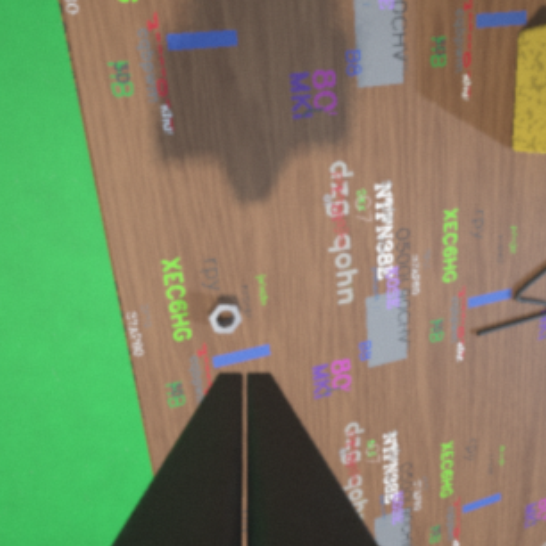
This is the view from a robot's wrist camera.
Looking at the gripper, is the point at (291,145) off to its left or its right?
right
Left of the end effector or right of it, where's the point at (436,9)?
right
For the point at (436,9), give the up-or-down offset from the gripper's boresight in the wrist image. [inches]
6.0 up
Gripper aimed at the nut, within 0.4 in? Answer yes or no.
no
